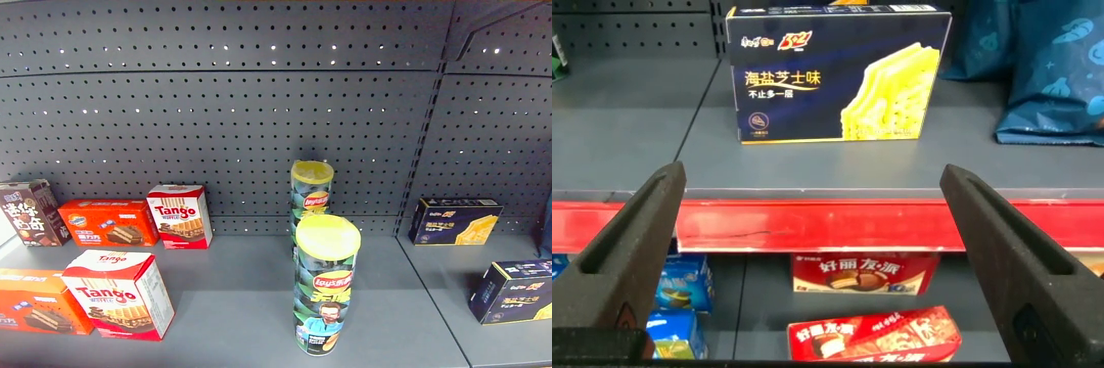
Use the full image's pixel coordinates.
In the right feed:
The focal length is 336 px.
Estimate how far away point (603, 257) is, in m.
0.080
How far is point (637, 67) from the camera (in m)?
0.444
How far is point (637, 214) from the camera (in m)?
0.094
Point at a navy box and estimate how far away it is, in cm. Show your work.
Pixel: (840, 77)
Edges: (732, 76), (936, 70)
Size in the image = √((936 − 732)² + (76 − 70)²) = 204 px
Real size ≈ 17.1 cm
Depth = focal length × real size ÷ size in the image = 336 × 17.1 ÷ 204 = 28.2 cm
